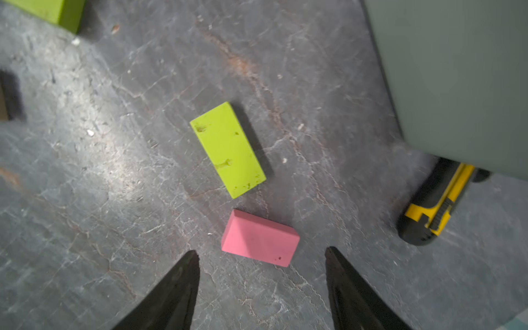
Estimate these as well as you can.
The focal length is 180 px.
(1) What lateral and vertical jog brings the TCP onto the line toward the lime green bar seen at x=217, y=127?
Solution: Left 3.0 cm, then up 4.9 cm
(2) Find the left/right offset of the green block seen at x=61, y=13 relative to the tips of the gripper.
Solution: Left 11.1 cm
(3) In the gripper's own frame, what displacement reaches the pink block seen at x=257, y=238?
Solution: Left 0.3 cm, then down 3.1 cm, then forward 4.3 cm
